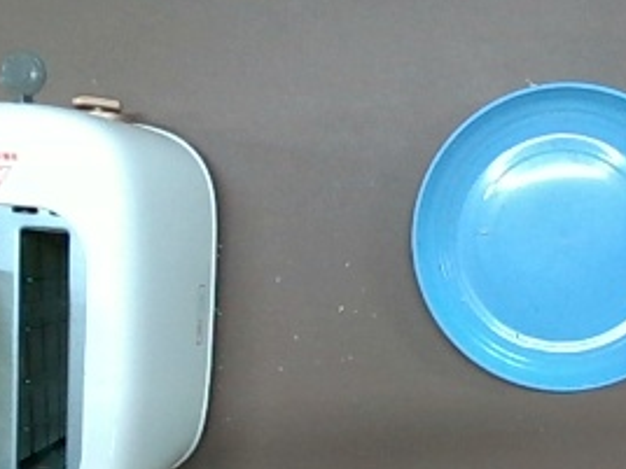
Estimate how far the spot at pixel [206, 418] lies from the spot at pixel [458, 162] in the physical scene. Use millimeters. About 244 mm
Looking at this photo, what's the depth of the spot at pixel [503, 418], in millimeters? About 599 mm
How much distance lies between the spot at pixel [290, 278] and the spot at pixel [304, 145], point to point, in millimeters? About 89 mm
Camera distance of the spot at pixel [206, 418], in millimeters? About 629 mm
What is the distance between the camera and the spot at pixel [458, 162], in millimeters? About 585 mm
Please tell me the depth of the spot at pixel [571, 96] as seen from the camera. Use millimeters. About 569 mm
Compute the depth of the spot at pixel [290, 278] in camera coordinates. Use millimeters. About 620 mm
